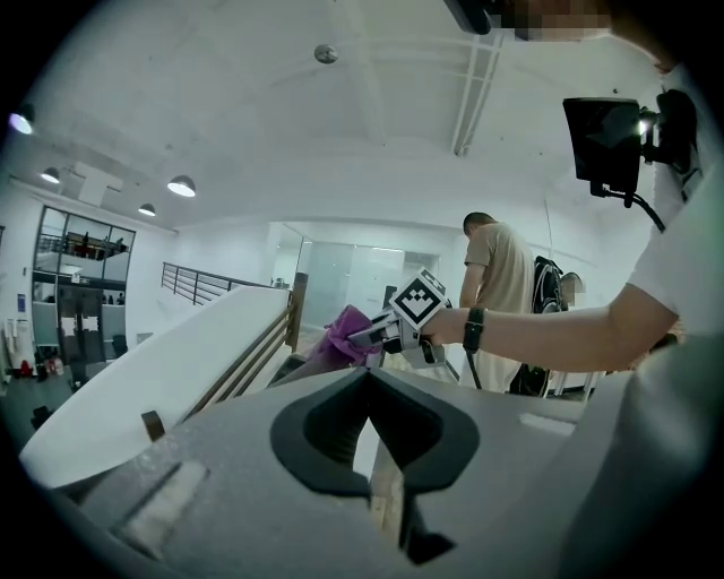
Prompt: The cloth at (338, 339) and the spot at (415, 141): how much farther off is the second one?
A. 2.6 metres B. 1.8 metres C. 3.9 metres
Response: B

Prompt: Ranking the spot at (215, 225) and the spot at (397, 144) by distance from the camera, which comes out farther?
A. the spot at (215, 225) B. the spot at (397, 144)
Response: A

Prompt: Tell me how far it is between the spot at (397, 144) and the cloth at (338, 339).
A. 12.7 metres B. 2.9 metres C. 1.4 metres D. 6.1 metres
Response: B

